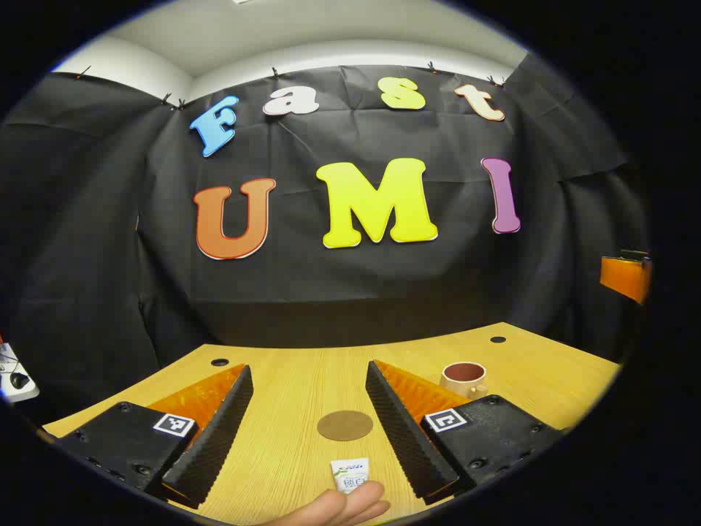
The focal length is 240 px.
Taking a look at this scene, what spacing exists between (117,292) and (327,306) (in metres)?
0.68

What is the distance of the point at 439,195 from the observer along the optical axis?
0.67 metres

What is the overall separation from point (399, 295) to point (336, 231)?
0.930 feet

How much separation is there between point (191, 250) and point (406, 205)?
0.69 meters

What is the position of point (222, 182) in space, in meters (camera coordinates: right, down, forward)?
(-0.403, -0.305, 0.631)

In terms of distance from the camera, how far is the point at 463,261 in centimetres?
68.2

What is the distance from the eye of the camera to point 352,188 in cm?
66.5

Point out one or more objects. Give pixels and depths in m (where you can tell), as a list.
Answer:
- white toothpaste tube [350, 475]
- round brown coaster [345, 425]: 0.285 m
- mouse [14, 378]
- beige cup [464, 378]
- wooden desk [284, 460]

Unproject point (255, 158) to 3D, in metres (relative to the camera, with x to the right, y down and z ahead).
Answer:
(-0.295, -0.397, 0.650)

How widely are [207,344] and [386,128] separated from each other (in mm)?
997

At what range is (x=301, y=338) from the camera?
657mm

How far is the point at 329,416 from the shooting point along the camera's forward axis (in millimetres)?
312

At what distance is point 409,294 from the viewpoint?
68.5 cm

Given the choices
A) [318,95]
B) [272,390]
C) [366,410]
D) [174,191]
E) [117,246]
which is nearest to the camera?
[366,410]

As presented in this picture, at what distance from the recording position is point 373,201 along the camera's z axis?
0.67 metres

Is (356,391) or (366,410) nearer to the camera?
(366,410)

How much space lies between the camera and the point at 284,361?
515mm

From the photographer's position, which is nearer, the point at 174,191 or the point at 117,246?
the point at 117,246
